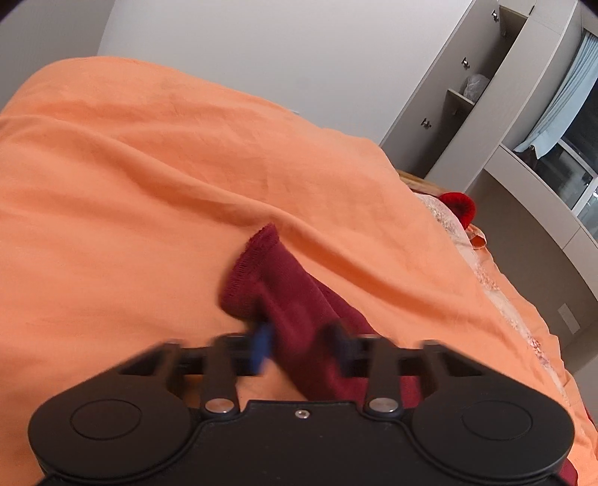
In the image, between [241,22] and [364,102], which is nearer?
[241,22]

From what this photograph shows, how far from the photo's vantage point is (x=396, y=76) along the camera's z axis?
1277 millimetres

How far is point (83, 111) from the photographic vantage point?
0.15 meters

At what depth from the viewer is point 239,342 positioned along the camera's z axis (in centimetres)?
10.5

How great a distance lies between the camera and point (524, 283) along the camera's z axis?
160.9cm

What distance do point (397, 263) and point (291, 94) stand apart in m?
1.18

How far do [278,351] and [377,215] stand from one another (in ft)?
0.76

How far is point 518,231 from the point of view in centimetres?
162.0

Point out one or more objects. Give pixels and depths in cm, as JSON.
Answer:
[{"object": "sleeve", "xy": [283, 295], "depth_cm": 16.2}, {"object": "orange sheet", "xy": [149, 194], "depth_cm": 16.4}]

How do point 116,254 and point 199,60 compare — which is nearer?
point 116,254

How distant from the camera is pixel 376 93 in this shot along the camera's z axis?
4.387 feet

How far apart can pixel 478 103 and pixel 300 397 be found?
6.306 ft

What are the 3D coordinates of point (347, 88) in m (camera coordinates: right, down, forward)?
(0.227, -0.879, 1.248)

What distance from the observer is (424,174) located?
2.10 m

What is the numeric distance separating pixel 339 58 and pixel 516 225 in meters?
1.67

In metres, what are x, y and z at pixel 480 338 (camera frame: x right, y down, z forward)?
(0.236, 0.108, 0.309)

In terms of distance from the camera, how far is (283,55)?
979mm

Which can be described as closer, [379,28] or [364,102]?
[379,28]
